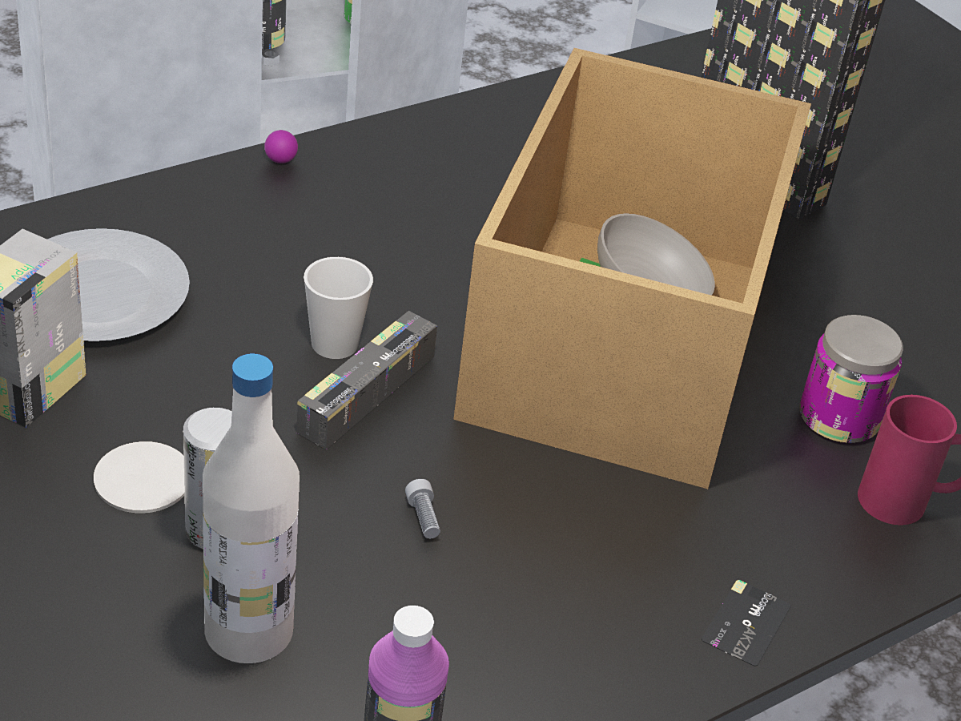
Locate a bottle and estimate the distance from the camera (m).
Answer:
[250, 526], 1.314 m

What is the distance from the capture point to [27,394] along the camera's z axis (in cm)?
158.7

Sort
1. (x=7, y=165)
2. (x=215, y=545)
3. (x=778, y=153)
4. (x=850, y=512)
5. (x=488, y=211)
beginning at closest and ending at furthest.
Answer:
(x=215, y=545) < (x=850, y=512) < (x=778, y=153) < (x=488, y=211) < (x=7, y=165)

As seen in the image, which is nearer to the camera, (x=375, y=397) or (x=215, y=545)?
(x=215, y=545)

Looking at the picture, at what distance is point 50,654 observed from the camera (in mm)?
1409

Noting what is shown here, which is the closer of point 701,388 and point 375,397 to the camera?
point 701,388

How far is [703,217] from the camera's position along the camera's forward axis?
188.8 centimetres

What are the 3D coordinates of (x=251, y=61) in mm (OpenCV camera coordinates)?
(-341, -445, 2502)

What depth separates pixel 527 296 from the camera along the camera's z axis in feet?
5.098

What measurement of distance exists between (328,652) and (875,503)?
1.817 ft

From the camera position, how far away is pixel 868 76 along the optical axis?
2.270 metres

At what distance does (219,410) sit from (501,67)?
2.455m

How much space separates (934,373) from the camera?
5.926ft

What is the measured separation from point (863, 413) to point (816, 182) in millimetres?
399

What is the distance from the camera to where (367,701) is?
1321mm

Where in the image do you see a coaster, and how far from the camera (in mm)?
(141,477), 1569 mm

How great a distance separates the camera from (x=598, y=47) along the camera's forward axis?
390.5 centimetres

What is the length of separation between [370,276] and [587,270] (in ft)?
0.893

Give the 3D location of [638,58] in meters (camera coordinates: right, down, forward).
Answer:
(0.211, -0.404, 2.247)
